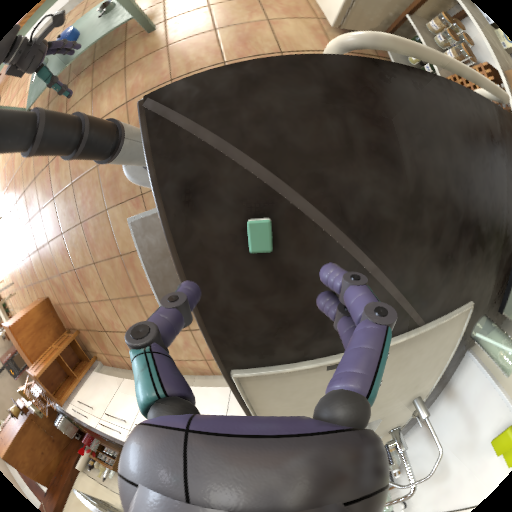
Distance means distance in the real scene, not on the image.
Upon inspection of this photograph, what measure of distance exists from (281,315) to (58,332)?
2865 mm

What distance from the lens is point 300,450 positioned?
0.019 metres

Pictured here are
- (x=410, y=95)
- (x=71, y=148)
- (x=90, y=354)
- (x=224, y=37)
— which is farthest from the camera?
(x=90, y=354)

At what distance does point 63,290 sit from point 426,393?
106.94 inches

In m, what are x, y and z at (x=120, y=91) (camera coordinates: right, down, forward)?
(-0.926, -1.124, 0.819)

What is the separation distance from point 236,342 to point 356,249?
7.95 inches

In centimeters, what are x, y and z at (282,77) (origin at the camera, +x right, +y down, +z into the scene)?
(2.8, -19.0, 15.4)

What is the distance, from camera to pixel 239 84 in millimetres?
159

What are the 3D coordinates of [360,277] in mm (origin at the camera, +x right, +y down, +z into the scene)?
(41, 8, 72)

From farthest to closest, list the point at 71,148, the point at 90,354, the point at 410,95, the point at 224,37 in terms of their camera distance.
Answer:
the point at 90,354
the point at 224,37
the point at 71,148
the point at 410,95

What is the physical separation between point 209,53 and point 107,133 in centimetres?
97.6

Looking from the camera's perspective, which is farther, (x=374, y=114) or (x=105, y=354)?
(x=105, y=354)

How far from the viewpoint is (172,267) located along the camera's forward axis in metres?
1.044

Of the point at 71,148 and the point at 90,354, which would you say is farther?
the point at 90,354

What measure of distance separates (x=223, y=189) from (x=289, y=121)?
10.0cm

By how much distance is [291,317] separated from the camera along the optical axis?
0.817 feet

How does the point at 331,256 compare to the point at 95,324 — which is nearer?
the point at 331,256

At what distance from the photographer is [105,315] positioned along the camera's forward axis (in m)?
1.433

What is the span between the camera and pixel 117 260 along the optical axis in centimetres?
123.4

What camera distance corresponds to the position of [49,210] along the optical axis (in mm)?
1112

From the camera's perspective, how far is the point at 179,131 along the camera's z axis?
0.178m

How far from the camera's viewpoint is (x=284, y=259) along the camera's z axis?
0.731 feet

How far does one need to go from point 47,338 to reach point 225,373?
268.3cm
